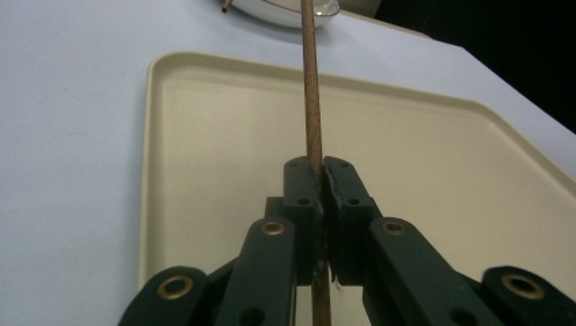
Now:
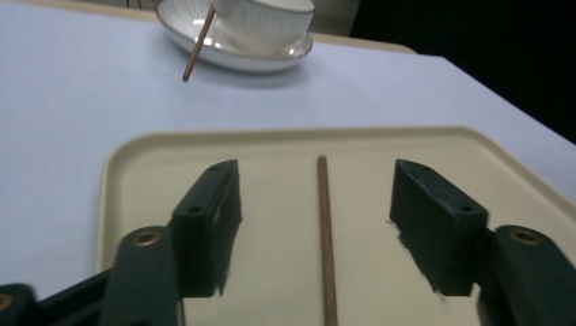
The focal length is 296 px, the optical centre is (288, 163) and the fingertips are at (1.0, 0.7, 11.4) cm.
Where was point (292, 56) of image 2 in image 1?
[321, 13]
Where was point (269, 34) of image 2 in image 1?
out of view
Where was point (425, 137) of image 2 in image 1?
[438, 104]
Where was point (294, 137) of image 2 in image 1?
[317, 81]
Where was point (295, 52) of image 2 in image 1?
[322, 13]
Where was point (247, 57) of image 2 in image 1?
[280, 6]
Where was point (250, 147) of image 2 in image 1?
[278, 82]
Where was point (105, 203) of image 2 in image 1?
[150, 101]
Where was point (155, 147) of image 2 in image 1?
[192, 65]
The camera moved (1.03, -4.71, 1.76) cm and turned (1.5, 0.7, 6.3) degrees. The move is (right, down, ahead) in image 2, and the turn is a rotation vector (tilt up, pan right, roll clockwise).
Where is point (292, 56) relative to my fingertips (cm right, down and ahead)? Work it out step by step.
Same point in image 1: (321, 13)
Lens distortion: small
Without the rotation = (321, 13) rotated by (-1.5, -0.7, -6.3) degrees = (301, 20)
Shift in y = 20 − 56 = -36 px
Pixels from centre = 20 − 163 = -143 px
Depth = (focal length × move down − pixels from centre × move ahead) ÷ shift = (296 × (-4.71) − (-143) × 1.76) ÷ (-36) = (-1394.16 − (-251.68)) ÷ (-36) = -1142.48 ÷ (-36) = 31.7 cm
Right of the camera = (x − centre x) × depth ÷ focal length = (292 − 288) × 31.7 ÷ 296 = 0.4 cm
Down from the camera = (y − centre y) × depth ÷ focal length = (56 − 163) × 31.7 ÷ 296 = -11.5 cm
From the fingertips = (right, down, depth) − fingertips = (0.4, -11.5, 31.7) − (1.0, 0.7, 11.4) = (-0.6, -12.2, 20.3) cm
Between the fingers? no
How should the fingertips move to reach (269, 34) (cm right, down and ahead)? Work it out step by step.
Same point in image 1: out of view, so can't triangulate
Depth by eye ≈ 31.0 cm
Right of the camera = (x − centre x) × depth ÷ focal length = (269 − 288) × 31.0 ÷ 296 = -2.0 cm
Down from the camera = (y − centre y) × depth ÷ focal length = (34 − 163) × 31.0 ÷ 296 = -13.5 cm
From the fingertips = (right, down, depth) − fingertips = (-2.0, -13.5, 31.0) − (1.0, 0.7, 11.4) = (-3.0, -14.2, 19.6) cm
Between the fingers? no
